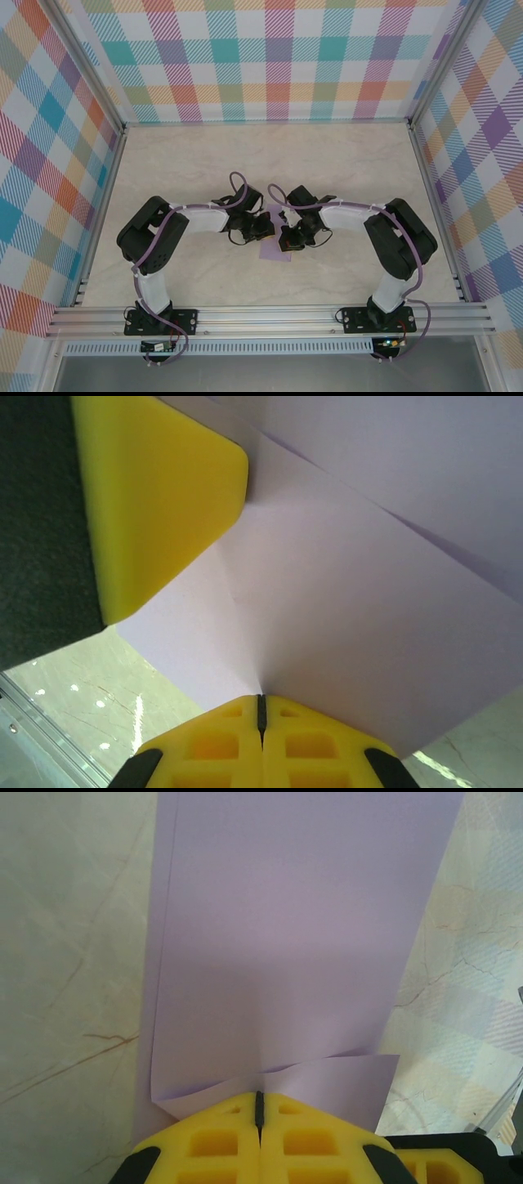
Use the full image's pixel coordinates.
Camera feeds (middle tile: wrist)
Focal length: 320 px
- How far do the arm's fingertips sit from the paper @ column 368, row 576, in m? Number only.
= 0.051
